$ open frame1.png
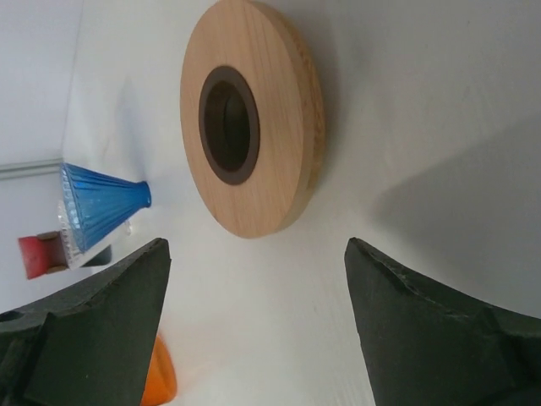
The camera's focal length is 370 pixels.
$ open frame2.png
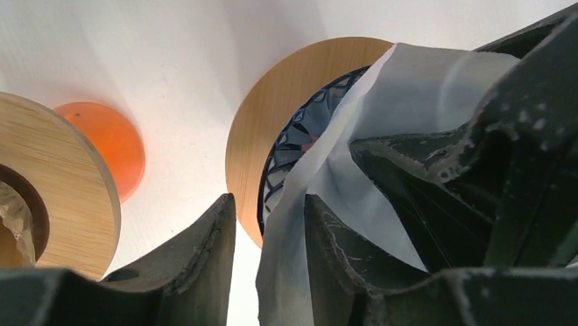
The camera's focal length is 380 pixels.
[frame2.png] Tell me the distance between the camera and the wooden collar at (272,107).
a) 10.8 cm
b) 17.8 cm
b) 17.8 cm
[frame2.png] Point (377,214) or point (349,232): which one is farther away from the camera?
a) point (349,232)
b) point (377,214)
b) point (377,214)
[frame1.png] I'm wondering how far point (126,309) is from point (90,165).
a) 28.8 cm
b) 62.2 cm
b) 62.2 cm
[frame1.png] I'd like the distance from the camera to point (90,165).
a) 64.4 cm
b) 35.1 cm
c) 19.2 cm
a) 64.4 cm
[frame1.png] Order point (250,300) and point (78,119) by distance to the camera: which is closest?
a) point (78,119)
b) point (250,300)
b) point (250,300)
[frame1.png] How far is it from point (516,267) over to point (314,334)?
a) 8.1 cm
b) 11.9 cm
b) 11.9 cm
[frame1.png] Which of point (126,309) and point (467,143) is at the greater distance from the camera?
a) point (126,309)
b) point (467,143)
b) point (467,143)
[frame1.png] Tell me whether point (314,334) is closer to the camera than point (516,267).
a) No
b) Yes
a) No
